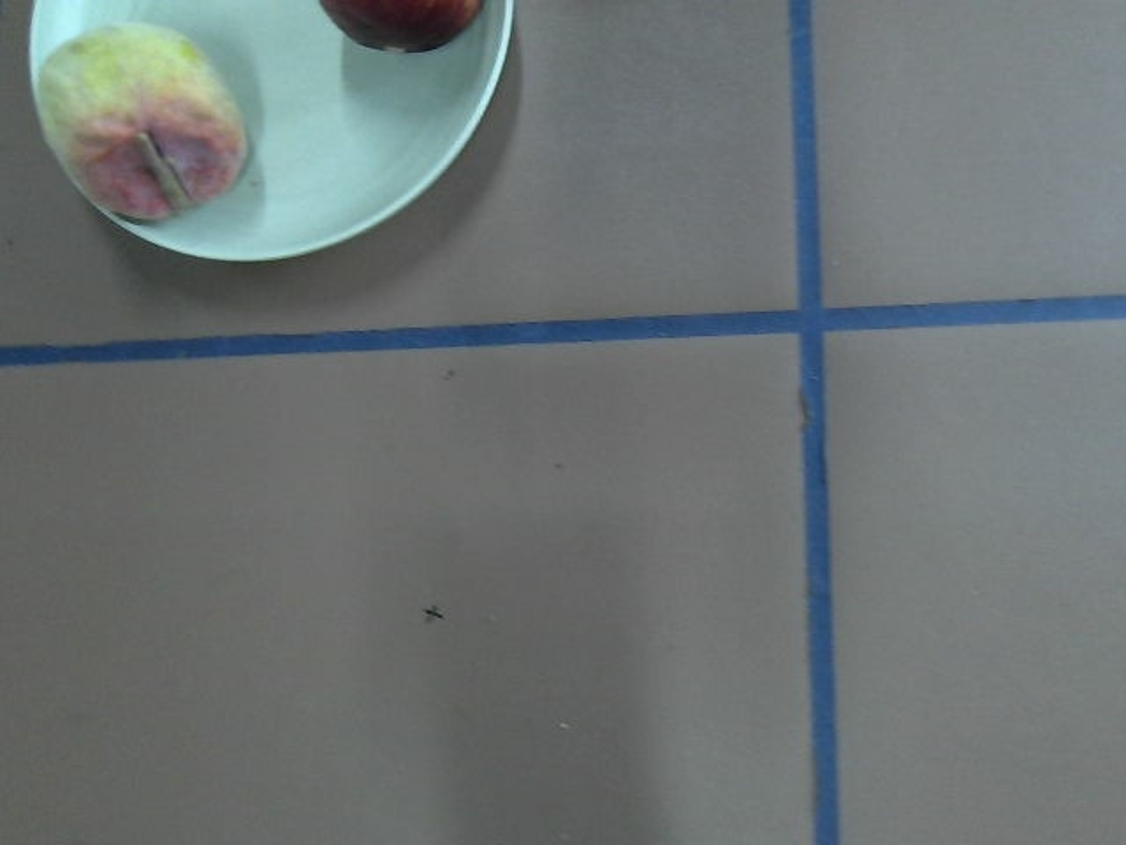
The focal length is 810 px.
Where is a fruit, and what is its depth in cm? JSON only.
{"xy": [138, 115], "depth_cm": 31.9}
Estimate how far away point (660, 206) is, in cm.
36.6
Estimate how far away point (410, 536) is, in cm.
36.7
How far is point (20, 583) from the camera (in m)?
0.387
